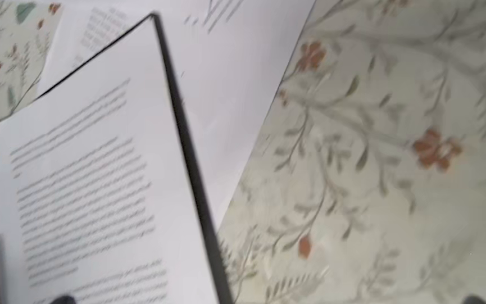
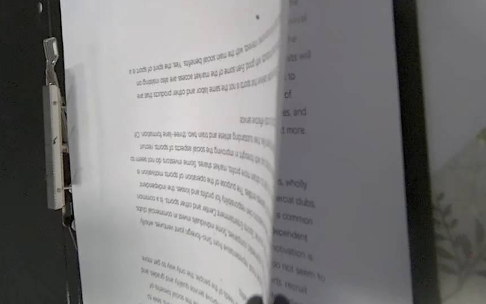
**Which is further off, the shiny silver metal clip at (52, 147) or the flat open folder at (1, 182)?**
Probably the flat open folder.

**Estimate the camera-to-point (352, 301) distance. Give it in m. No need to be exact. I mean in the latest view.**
That's 0.14 meters.

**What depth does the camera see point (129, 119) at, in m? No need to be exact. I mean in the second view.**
I'd estimate 0.21 meters.

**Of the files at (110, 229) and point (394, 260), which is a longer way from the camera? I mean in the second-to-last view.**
The files at (110, 229), by depth.

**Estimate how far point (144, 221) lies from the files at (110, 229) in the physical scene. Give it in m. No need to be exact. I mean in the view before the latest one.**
It's about 0.03 meters.

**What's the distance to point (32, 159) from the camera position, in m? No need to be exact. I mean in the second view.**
About 0.31 meters from the camera.

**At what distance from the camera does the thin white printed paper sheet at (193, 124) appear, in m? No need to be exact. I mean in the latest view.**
Close to 0.18 meters.

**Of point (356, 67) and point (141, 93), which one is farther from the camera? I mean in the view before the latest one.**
It's point (141, 93).

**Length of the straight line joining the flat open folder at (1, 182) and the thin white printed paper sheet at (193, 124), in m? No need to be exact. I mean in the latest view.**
Somewhere around 0.27 meters.

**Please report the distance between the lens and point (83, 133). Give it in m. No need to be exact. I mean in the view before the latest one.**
0.30 meters or so.

